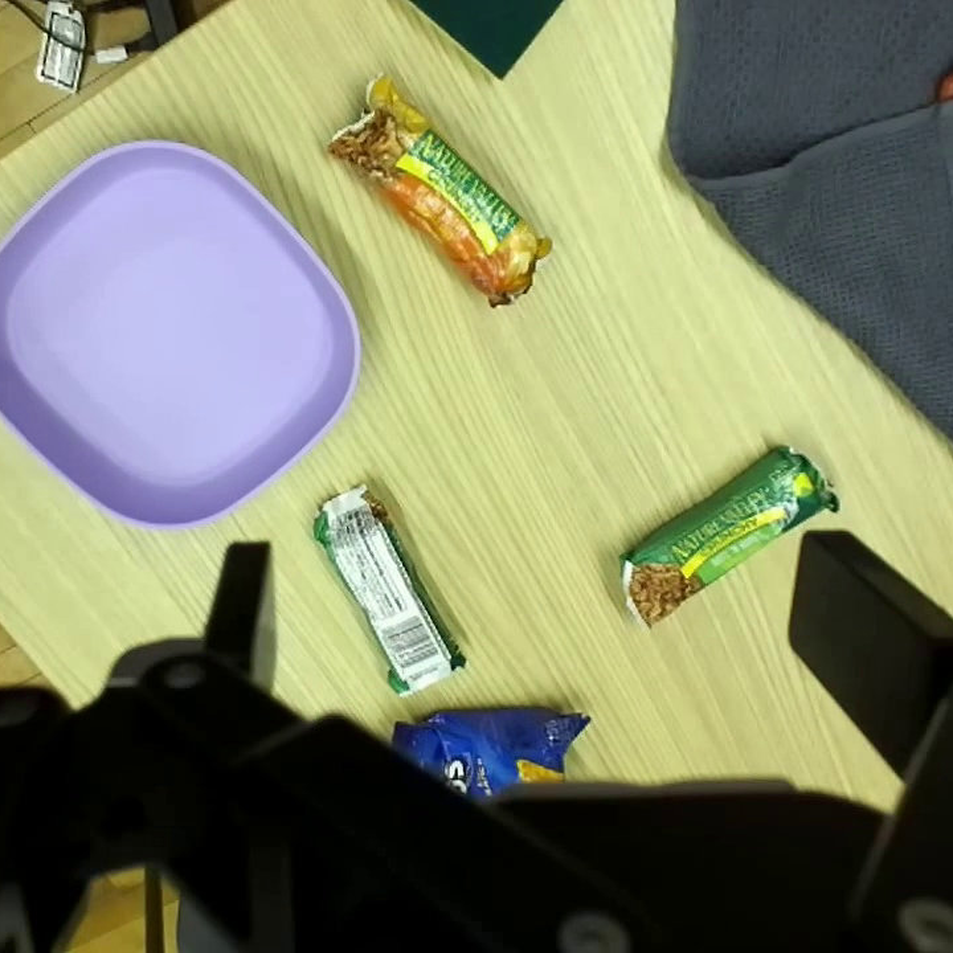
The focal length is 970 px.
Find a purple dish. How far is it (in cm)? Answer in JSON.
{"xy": [179, 330], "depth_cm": 52.5}
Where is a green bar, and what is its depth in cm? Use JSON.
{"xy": [727, 536], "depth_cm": 55.4}
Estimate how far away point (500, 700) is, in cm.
62.0
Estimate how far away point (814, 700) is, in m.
0.63
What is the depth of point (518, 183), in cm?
50.4
